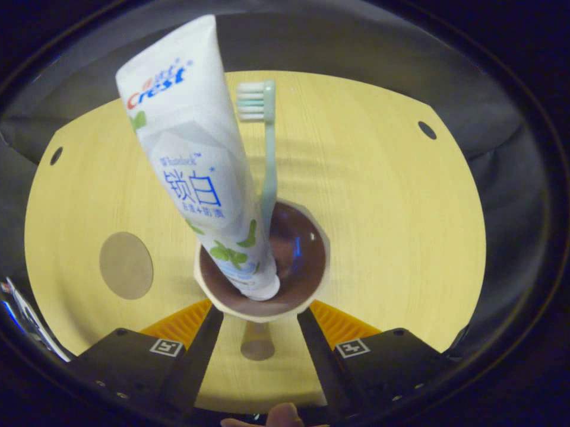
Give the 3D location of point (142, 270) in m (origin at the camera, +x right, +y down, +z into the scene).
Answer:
(-0.174, 0.081, 0.178)

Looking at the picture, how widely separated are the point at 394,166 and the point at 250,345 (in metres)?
0.353

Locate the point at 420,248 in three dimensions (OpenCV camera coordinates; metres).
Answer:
(0.213, 0.058, 0.237)

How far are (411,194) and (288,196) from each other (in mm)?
201

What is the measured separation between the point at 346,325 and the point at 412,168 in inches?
12.03

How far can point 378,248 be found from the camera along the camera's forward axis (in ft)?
0.747

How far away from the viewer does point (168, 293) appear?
178 millimetres

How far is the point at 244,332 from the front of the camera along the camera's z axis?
180 millimetres

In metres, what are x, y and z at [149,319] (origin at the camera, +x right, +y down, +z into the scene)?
(-0.167, 0.155, 0.161)

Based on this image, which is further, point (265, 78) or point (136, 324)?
point (265, 78)

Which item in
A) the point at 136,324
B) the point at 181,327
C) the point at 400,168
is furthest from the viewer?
the point at 400,168

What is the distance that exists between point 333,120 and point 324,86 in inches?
4.77

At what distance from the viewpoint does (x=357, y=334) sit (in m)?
0.081

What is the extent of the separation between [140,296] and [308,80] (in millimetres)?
503

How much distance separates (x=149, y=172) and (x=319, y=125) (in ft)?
0.868

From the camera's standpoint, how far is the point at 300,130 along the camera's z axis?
0.258 m

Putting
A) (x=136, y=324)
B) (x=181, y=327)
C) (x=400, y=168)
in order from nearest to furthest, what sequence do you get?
1. (x=181, y=327)
2. (x=136, y=324)
3. (x=400, y=168)

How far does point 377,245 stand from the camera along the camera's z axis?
9.00 inches

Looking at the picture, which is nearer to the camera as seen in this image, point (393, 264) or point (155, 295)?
point (155, 295)

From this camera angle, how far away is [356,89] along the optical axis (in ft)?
1.019

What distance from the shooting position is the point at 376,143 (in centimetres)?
27.2

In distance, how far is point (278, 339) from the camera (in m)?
0.182

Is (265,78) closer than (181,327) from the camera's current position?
No
